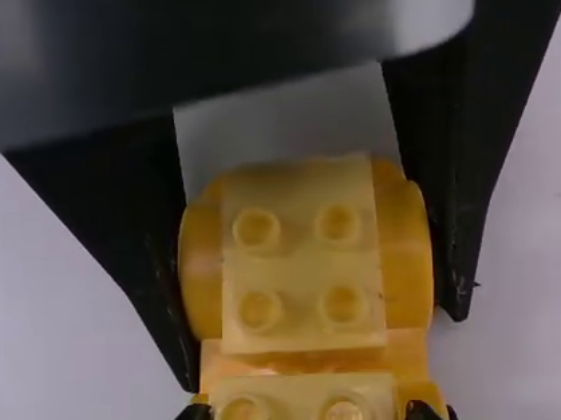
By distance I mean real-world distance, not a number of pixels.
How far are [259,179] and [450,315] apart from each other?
0.060 m

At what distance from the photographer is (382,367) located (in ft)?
0.337

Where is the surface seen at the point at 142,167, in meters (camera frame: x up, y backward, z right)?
(0.007, -0.094, -0.024)

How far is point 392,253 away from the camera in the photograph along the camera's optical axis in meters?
0.105

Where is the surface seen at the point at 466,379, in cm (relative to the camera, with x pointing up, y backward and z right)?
(-4.2, -12.7, 4.7)

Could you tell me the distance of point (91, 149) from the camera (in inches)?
3.55

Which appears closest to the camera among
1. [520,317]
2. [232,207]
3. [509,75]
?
[509,75]

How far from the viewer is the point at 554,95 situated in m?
0.152

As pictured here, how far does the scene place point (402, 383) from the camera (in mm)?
103

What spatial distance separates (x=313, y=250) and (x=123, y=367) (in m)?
0.071

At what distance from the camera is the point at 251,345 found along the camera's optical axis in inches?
3.87

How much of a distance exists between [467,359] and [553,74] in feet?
0.293

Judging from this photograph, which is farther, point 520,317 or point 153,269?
point 520,317

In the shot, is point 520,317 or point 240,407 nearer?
point 240,407

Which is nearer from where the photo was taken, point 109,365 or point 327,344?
point 327,344

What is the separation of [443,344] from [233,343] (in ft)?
0.198

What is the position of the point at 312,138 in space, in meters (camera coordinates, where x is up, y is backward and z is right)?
(0.021, -0.158, 0.010)

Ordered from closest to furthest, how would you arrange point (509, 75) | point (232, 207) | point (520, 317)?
point (509, 75), point (232, 207), point (520, 317)

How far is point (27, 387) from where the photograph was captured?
0.467ft

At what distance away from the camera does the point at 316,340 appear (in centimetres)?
9.7

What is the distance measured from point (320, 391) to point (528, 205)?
87 millimetres

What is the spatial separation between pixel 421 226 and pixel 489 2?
0.044 m

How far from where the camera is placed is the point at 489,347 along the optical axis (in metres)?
0.129
